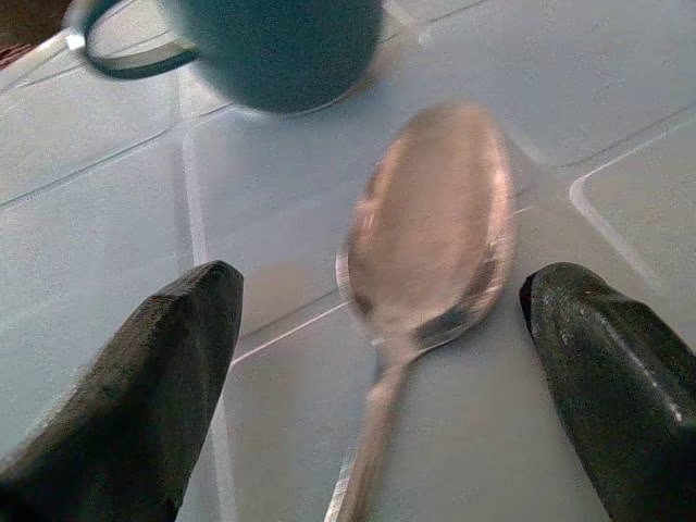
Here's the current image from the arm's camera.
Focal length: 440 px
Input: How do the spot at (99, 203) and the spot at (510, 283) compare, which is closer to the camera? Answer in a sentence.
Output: The spot at (510, 283) is closer to the camera.
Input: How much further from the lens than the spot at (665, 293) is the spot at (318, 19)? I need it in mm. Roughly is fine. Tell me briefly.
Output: Something like 25 millimeters.
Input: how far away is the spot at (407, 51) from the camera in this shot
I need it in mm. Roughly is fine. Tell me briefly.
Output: 183 millimeters, roughly.
